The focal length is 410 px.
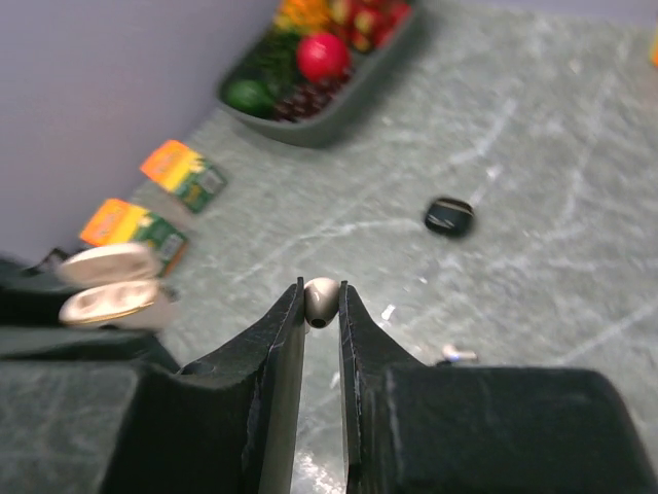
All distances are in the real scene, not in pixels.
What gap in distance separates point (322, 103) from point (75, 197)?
0.44 metres

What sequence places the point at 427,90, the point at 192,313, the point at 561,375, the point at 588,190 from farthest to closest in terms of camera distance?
the point at 427,90
the point at 192,313
the point at 588,190
the point at 561,375

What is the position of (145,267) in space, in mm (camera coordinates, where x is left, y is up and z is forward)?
(104, -12, 220)

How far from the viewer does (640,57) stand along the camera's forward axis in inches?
19.66

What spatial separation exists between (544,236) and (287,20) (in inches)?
20.19

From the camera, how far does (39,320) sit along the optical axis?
24.5 cm

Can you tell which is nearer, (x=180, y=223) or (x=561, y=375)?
(x=561, y=375)

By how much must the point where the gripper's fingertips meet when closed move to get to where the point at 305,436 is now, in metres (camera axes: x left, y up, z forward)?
(0.026, -0.176, 0.258)

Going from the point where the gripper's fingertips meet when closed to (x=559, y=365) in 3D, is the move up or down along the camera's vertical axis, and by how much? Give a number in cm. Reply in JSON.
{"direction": "down", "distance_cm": 9.5}

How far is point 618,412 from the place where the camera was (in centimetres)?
3.1

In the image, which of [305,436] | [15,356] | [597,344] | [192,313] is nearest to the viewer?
[15,356]

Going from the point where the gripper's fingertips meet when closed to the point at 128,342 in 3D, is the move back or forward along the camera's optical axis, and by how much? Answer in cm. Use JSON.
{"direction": "forward", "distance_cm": 6.5}

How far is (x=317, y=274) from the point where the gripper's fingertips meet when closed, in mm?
349

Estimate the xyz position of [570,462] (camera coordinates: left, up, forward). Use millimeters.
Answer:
(-17, -16, 29)

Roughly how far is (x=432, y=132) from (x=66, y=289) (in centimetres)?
46.5

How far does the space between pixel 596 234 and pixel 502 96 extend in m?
0.23

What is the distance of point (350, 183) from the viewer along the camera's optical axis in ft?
1.81

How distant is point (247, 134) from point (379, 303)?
0.39 meters

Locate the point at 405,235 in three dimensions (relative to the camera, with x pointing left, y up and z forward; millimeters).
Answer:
(-83, 11, 484)

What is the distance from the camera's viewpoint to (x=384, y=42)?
63.4cm

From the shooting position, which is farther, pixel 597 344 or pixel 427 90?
pixel 427 90

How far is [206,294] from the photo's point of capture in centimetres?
53.8

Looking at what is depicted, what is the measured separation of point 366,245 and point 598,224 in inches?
9.83

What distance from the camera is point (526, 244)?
1.411 ft

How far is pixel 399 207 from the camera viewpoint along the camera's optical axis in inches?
19.94

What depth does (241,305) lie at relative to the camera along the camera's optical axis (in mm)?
512
